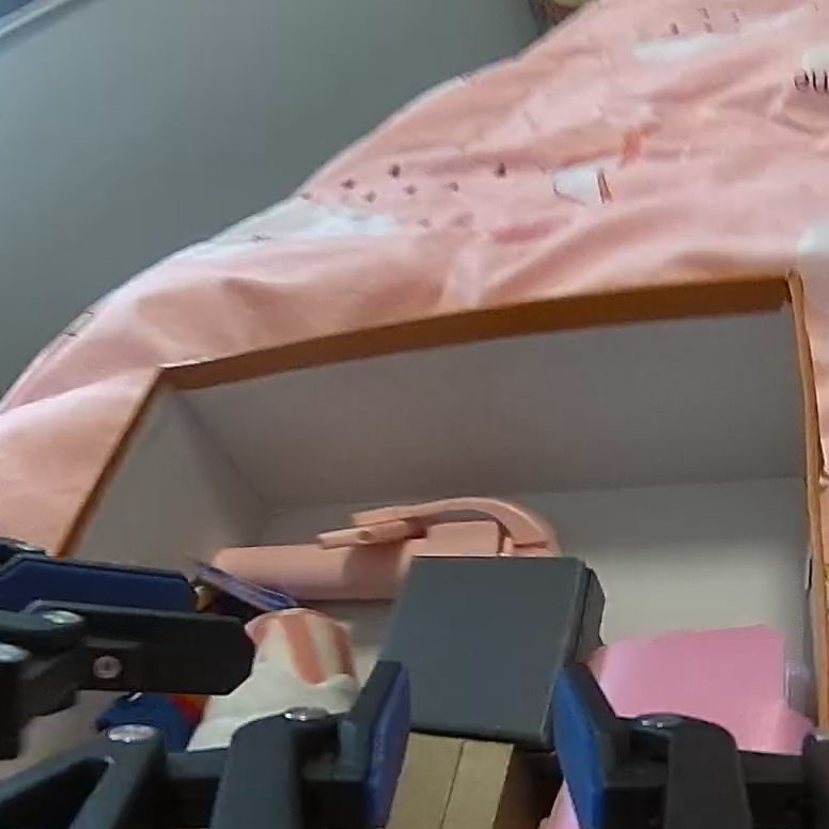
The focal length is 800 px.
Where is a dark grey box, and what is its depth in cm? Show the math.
Location: (481, 632)
Edges: (390, 630), (587, 657)
Size in the image = sqrt((587 - 390)**2 + (657 - 630)**2) = 199 px
True size ~ 7.5 cm
Distance from the camera = focal length * true size / size in the image = 800 * 7.5 / 199 = 30.2 cm
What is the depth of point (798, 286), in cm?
25.4
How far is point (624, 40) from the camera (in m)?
0.849
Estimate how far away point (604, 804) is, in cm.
9.1
